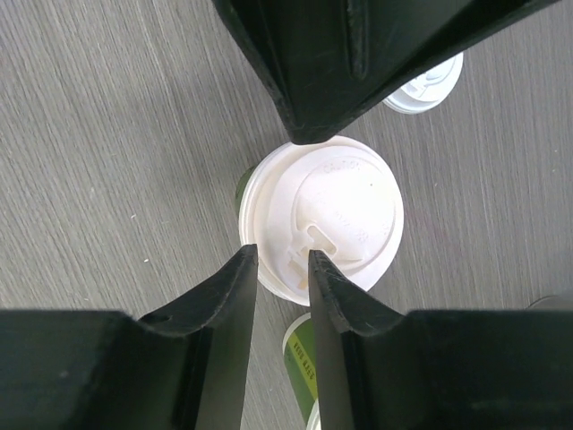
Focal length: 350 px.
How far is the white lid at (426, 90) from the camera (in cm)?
30.8
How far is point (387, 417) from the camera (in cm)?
4.5
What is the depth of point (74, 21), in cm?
22.5
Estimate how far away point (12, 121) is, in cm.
22.4
